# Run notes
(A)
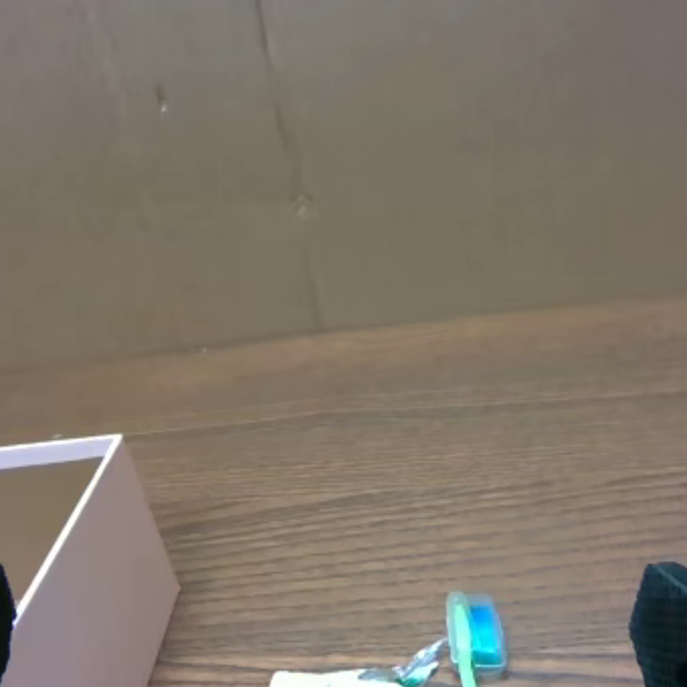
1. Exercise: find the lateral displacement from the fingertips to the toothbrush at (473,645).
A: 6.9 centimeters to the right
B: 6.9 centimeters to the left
A
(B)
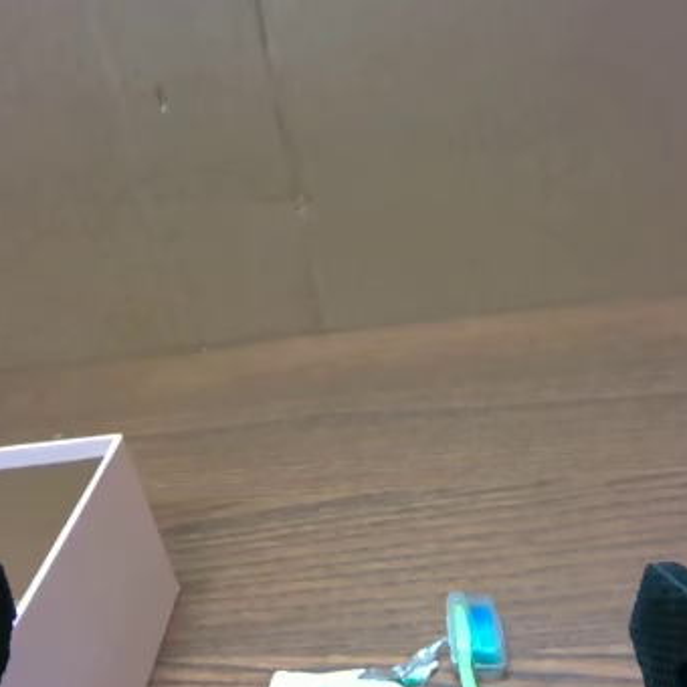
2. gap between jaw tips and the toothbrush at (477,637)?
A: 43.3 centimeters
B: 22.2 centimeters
B
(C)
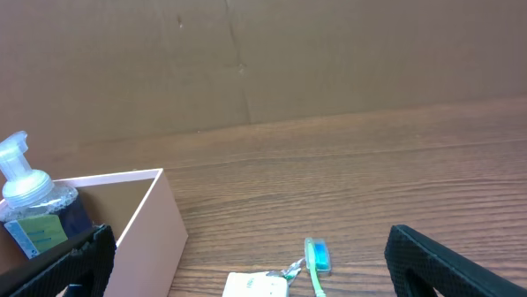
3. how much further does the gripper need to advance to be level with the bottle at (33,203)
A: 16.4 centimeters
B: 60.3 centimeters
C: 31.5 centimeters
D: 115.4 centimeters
A
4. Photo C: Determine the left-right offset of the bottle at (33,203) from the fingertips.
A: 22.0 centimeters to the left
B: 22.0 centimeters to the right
A
